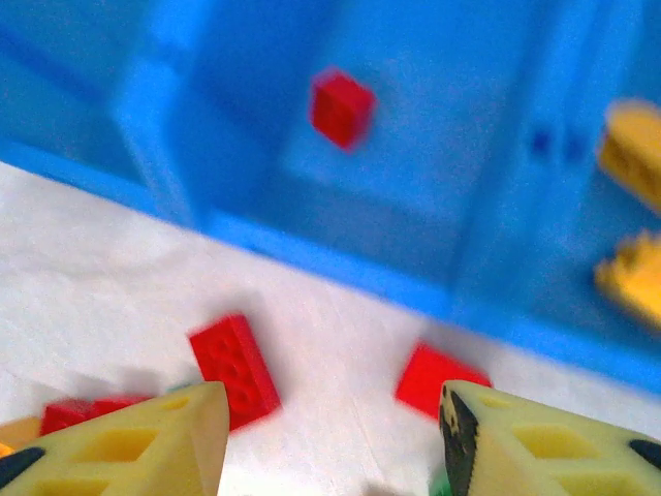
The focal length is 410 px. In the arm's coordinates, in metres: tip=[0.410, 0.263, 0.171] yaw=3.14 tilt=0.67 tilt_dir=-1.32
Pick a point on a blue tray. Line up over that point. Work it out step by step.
Blue tray: pixel (506, 224)
Going straight down, the gripper lands at: (382, 356)
Offset right in the picture ≈ 0.050 m
Offset up in the picture ≈ 0.048 m
Picture right, in the arm's axes = (cos(yaw), sin(yaw)) = (cos(3.14), sin(3.14)) = (-1.000, 0.002)
Picture up, in the arm's axes = (-sin(yaw), cos(yaw)) = (-0.002, -1.000)
Move = offset right × picture right + offset up × picture up = 0.050 × (-1.000, 0.002) + 0.048 × (-0.002, -1.000) = (-0.050, -0.048) m
New position = tip + move = (0.410, 0.263) + (-0.050, -0.048) = (0.360, 0.215) m
Length of the move = √((-0.050)² + (-0.048)²) = 0.069 m
Lined up already (within 0.02 m)? 0.069 ≥ 0.02, so no
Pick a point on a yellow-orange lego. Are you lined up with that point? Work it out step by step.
Yellow-orange lego: pixel (630, 279)
Going straight down, the gripper lands at: (382, 356)
Offset right in the picture ≈ 0.117 m
Offset up in the picture ≈ 0.035 m
Picture right, in the arm's axes = (cos(yaw), sin(yaw)) = (cos(3.14), sin(3.14)) = (-1.000, 0.002)
Picture up, in the arm's axes = (-sin(yaw), cos(yaw)) = (-0.002, -1.000)
Move = offset right × picture right + offset up × picture up = 0.117 × (-1.000, 0.002) + 0.035 × (-0.002, -1.000) = (-0.117, -0.035) m
New position = tip + move = (0.410, 0.263) + (-0.117, -0.035) = (0.293, 0.228) m
Length of the move = √((-0.117)² + (-0.035)²) = 0.122 m
Lined up (within 0.02 m)? 0.122 ≥ 0.02, so no
